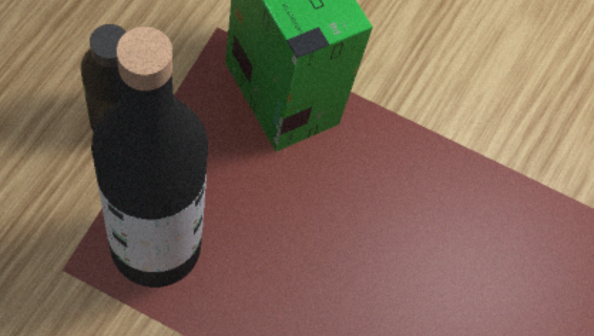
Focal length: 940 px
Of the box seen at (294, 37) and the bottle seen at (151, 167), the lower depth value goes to the bottle.
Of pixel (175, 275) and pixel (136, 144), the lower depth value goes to pixel (136, 144).
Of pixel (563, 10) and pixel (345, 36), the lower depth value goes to pixel (345, 36).
